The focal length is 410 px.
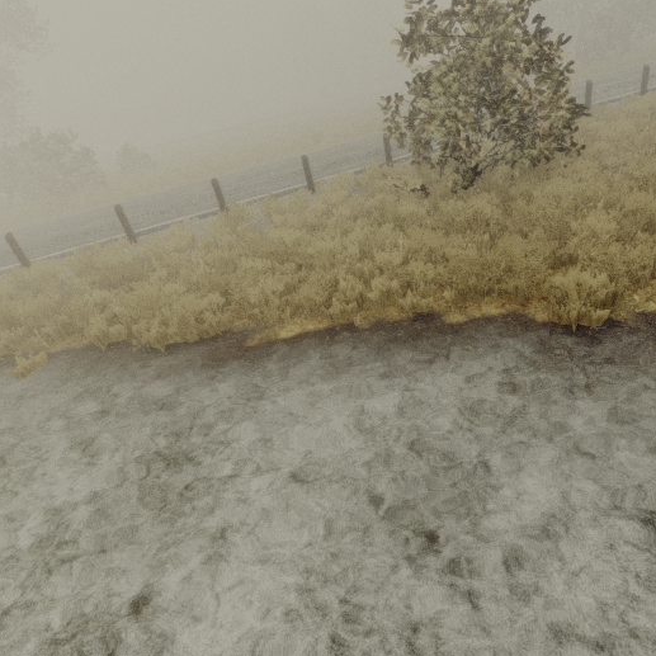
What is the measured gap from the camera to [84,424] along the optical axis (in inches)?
198

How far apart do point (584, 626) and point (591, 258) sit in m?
3.89

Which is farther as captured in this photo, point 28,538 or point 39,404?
point 39,404

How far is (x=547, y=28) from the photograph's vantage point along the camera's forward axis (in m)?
6.21

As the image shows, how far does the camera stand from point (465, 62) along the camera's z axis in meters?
6.85

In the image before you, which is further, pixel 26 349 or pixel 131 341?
pixel 26 349

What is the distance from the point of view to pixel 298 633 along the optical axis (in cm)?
268

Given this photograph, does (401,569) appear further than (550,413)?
No

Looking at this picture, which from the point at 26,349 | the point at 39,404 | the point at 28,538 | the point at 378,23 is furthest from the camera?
the point at 378,23

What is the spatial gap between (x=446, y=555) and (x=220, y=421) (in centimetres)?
267

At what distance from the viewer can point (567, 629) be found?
7.68 feet

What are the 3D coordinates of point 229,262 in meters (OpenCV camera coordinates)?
(-1.86, -1.27, 7.72)

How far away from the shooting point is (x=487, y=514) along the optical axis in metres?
3.00

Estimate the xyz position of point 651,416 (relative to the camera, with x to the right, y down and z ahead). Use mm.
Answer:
(2705, 735, 3306)

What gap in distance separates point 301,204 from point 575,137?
746cm

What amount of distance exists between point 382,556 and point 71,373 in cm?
528

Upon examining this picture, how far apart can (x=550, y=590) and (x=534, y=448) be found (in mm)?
1094

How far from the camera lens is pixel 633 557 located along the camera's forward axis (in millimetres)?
2558

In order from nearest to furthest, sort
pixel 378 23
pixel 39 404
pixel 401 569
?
pixel 401 569 → pixel 39 404 → pixel 378 23

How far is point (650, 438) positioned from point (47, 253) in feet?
44.9

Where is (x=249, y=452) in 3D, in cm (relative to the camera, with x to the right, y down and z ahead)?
(-76, 121, 406)

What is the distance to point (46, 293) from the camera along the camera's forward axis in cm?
772

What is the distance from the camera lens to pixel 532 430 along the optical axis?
11.5ft
